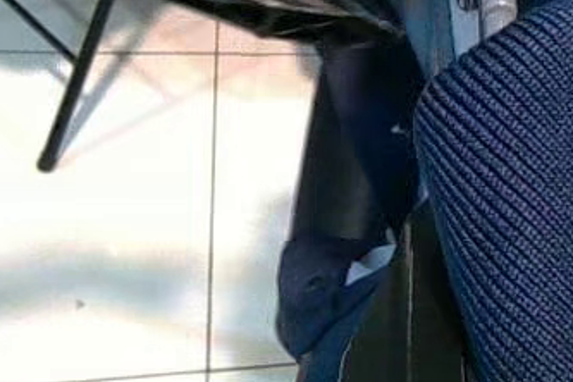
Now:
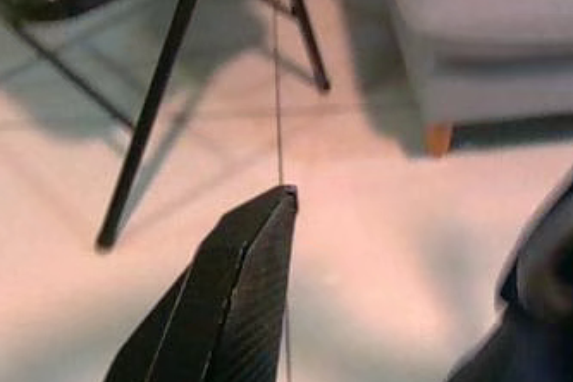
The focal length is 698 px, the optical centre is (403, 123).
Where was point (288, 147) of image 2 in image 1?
[224, 82]
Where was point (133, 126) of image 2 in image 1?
[75, 58]
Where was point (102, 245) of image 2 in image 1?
[44, 165]
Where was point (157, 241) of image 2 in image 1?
[97, 164]
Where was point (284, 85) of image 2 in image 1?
[224, 26]
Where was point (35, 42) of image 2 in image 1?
out of view
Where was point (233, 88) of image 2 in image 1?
[174, 26]
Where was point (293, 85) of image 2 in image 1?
[232, 26]
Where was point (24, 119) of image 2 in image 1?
out of view
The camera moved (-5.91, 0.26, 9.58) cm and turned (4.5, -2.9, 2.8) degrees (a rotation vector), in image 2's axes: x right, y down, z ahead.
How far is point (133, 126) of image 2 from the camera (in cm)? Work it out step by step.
Match in image 1: (75, 58)
Lens distortion: small
With the camera's turn undone = (75, 58) rotated by (-4.5, 2.9, -2.8) degrees = (117, 129)
Shift in x = 117 - 133 = -16 px
Pixels from centre = 117 - 403 = -286 px
Depth = (focal length * move right - pixels from centre * move ahead) / shift = (698 * (-5.91) - (-286) * 9.58) / (-16) = (-4125.18 - (-2739.88)) / (-16) = -1385.3 / (-16) = 86.6 cm
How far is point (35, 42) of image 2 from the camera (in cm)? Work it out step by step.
Match in image 1: out of view, so can't triangulate
Depth: about 87.5 cm
